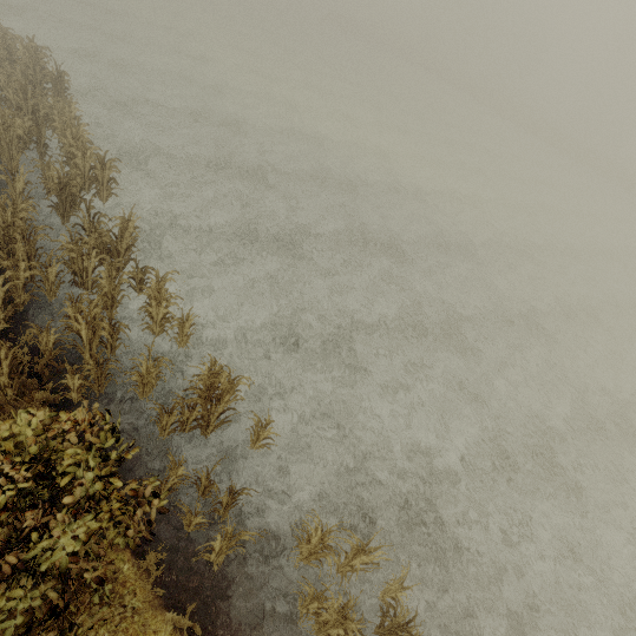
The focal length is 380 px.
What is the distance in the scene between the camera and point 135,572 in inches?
262

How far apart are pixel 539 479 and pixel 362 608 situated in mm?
6613

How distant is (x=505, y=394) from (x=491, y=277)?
290 inches

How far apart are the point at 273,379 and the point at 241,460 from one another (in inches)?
92.7

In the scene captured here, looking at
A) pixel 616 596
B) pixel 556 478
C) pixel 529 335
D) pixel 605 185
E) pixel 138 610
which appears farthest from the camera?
pixel 605 185

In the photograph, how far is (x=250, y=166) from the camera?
17.9 m

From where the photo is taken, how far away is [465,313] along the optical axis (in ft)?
50.3

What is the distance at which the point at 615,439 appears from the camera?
13098mm

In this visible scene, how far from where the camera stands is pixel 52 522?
4.99 m

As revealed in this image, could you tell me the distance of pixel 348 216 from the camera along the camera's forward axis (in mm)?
17640

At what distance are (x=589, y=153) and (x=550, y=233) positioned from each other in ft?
103

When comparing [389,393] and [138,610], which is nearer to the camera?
[138,610]

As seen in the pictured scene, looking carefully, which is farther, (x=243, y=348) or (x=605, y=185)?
(x=605, y=185)

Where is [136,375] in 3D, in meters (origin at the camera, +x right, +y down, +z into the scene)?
(-3.93, 1.24, 8.42)

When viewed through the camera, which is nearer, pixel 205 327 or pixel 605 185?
pixel 205 327

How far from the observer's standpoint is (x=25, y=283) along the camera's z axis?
871 centimetres

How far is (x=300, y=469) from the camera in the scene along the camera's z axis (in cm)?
887

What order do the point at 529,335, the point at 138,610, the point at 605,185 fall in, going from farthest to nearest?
the point at 605,185
the point at 529,335
the point at 138,610

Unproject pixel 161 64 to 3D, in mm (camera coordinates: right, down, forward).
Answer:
(-9659, -15714, 23257)

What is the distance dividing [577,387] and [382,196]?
1297 cm

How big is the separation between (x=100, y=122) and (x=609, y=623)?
23.5m

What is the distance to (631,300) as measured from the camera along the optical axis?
22141 mm
